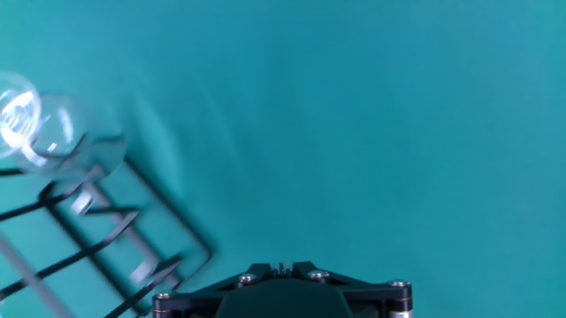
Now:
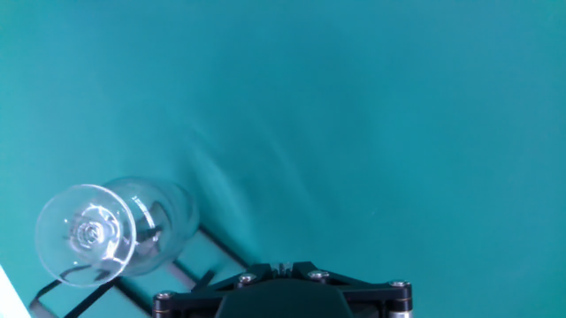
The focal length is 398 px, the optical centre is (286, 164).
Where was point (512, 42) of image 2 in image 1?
[420, 22]
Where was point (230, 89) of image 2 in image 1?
[172, 44]
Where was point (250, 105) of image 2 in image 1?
[189, 60]
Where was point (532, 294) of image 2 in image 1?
[428, 259]
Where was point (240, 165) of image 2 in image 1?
[175, 114]
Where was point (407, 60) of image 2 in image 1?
[328, 31]
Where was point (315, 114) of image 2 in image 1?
[244, 72]
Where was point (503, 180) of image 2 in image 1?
[405, 147]
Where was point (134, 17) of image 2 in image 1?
out of view
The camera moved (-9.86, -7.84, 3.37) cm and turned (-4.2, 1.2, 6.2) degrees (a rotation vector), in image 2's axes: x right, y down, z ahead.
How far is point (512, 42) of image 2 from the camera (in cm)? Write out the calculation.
Match in image 1: (420, 22)
Lens distortion: small
With the camera's turn undone = (420, 22) rotated by (4.2, -1.2, -6.2) degrees = (397, -24)
Shift in x = 397 − 512 = -115 px
Pixels from centre = 397 − 286 = 111 px
Depth = (focal length × move right − pixels from centre × move ahead) ÷ shift = (398 × (-9.86) − 111 × 3.37) ÷ (-115) = (-3924.28 − 374.07) ÷ (-115) = -4298.35 ÷ (-115) = 37.4 cm
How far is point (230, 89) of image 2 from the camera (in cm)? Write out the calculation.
Match in image 1: (172, 44)
Lens distortion: small
With the camera's turn undone = (172, 44) rotated by (4.2, -1.2, -6.2) degrees = (146, 25)
Shift in x = 146 − 230 = -84 px
Pixels from centre = 146 − 286 = -140 px
Depth = (focal length × move right − pixels from centre × move ahead) ÷ shift = (398 × (-9.86) − (-140) × 3.37) ÷ (-84) = (-3924.28 − (-471.8)) ÷ (-84) = -3452.48 ÷ (-84) = 41.1 cm
